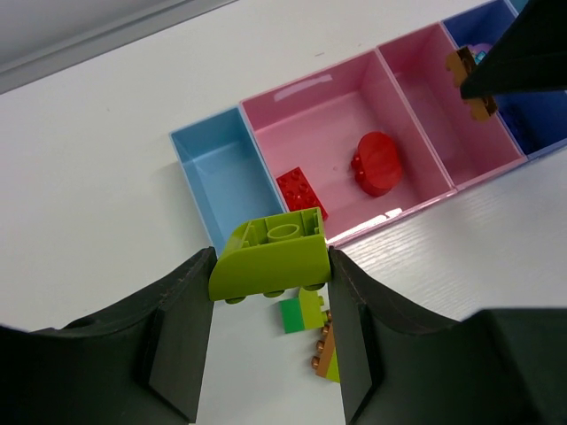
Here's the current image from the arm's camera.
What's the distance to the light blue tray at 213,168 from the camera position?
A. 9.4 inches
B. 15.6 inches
B. 15.6 inches
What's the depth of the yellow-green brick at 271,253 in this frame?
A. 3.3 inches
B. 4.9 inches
B. 4.9 inches
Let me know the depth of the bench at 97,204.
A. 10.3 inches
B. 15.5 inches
B. 15.5 inches
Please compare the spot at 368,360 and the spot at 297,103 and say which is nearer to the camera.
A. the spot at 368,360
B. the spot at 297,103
A. the spot at 368,360
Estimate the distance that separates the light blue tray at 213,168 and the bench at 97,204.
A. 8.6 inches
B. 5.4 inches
B. 5.4 inches
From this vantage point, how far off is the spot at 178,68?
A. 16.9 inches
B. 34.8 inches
A. 16.9 inches
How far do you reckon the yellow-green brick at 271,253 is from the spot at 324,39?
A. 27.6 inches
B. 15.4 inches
B. 15.4 inches
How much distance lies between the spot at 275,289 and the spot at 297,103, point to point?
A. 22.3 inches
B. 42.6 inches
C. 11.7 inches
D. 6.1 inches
C. 11.7 inches
